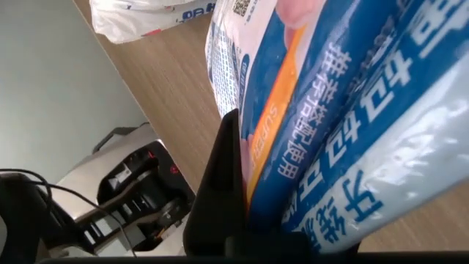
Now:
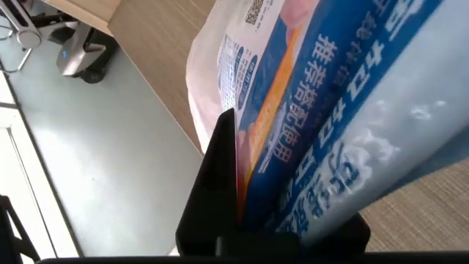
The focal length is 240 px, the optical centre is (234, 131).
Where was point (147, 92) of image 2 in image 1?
[49, 21]
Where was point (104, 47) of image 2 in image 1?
out of view
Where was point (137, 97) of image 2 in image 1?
[34, 24]
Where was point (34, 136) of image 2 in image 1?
out of view
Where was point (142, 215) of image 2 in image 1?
[19, 149]
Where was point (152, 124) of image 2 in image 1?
[49, 56]
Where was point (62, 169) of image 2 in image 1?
out of view
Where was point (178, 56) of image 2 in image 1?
out of view
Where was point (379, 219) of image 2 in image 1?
[190, 55]
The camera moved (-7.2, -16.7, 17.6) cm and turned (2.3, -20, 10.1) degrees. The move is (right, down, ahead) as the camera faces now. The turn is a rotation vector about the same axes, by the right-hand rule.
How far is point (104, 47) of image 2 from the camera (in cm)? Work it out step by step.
Same point in image 1: out of view, so can't triangulate
Depth ≈ 140.0 cm
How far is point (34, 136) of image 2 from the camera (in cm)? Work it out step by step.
Same point in image 1: out of view, so can't triangulate
Depth ≈ 190.9 cm
